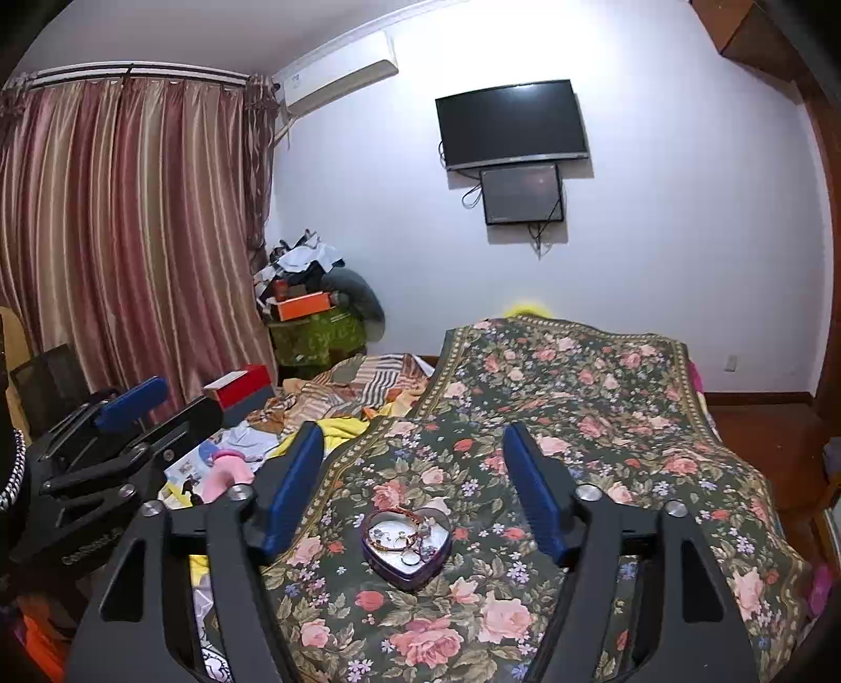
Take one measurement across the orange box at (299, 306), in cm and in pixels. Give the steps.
True size ≈ 28.6 cm
Edge pixels: (278, 312), (329, 299)
Apparent size = √((329 − 278)² + (312 − 299)²) = 53 px
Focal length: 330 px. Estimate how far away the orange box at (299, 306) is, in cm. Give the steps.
Depth = focal length × true size / apparent size = 330 × 28.6 / 53 = 178.1 cm
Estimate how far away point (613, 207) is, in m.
1.233
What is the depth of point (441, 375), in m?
0.850
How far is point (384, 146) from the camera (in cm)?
165.2
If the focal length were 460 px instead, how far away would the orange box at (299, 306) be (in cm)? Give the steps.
Depth = focal length × true size / apparent size = 460 × 28.6 / 53 = 248.2 cm
